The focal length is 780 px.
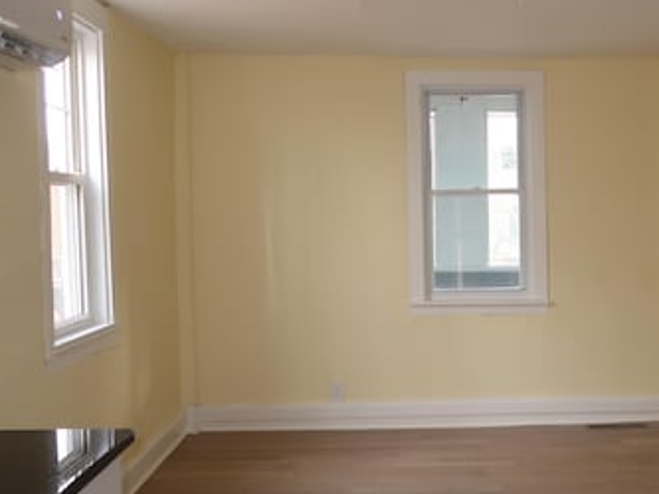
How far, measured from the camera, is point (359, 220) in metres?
5.16

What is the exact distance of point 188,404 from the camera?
526 cm

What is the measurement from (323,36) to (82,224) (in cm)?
176

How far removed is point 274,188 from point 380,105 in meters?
0.89

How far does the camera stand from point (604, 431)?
15.9ft

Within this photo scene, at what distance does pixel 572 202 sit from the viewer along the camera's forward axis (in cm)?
507

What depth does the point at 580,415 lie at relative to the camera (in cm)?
508

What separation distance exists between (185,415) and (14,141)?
2698mm

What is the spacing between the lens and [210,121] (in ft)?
17.1

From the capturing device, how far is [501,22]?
161 inches

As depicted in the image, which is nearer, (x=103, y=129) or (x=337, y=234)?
(x=103, y=129)

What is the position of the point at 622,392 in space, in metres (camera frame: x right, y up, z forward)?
(1.99, -0.99, 5.08)

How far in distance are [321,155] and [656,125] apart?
2.25m

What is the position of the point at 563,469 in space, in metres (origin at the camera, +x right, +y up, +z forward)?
(1.30, -1.24, 4.18)

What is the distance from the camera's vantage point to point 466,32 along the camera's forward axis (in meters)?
4.34

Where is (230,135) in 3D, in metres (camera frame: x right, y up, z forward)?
(-0.64, 0.73, 5.20)

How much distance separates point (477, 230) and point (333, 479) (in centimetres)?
197

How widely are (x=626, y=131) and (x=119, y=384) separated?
352 cm

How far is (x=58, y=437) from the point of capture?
78.1 inches

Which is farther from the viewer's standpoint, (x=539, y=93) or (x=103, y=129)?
(x=539, y=93)
